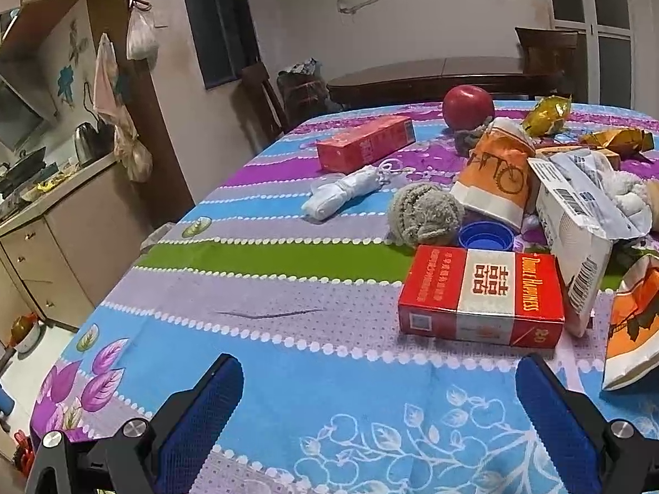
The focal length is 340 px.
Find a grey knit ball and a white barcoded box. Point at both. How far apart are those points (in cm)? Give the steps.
Grey knit ball: pixel (425, 214), depth ≈ 22.2 cm
White barcoded box: pixel (569, 225), depth ≈ 15.8 cm
Difference across the image ≈ 7.0 cm
Depth difference = 22.2 - 15.8 = 6.4 cm
Total distance = sqrt(difference across the image^2 + depth difference^2) = sqrt(7.0^2 + 6.4^2) = 9.5 cm
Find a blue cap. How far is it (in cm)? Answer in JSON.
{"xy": [486, 235], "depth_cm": 23.4}
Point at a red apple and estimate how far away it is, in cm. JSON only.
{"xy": [468, 106], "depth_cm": 41.4}
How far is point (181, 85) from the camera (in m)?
1.162
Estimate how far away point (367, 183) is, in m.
0.316
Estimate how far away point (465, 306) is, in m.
0.160
